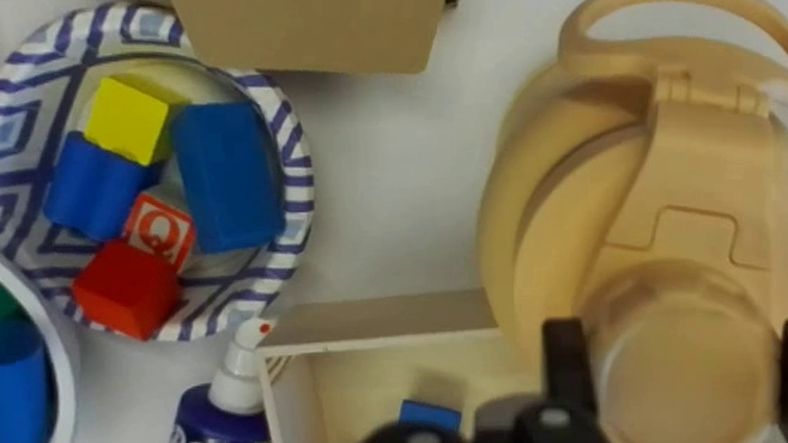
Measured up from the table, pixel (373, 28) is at 0.042 meters.
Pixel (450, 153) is 0.000 meters above the table.
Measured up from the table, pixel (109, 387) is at 0.000 meters.
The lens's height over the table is 0.403 meters.
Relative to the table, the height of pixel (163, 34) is 0.032 meters.
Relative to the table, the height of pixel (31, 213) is 0.020 meters.
